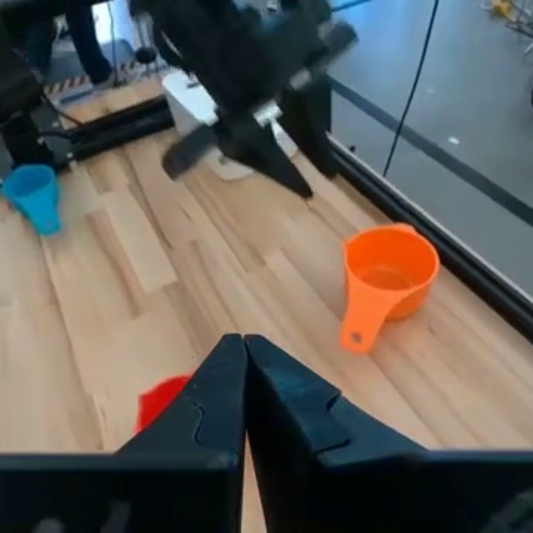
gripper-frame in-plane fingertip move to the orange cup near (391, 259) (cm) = right 18, then down 11
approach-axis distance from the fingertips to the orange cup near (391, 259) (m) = 0.36
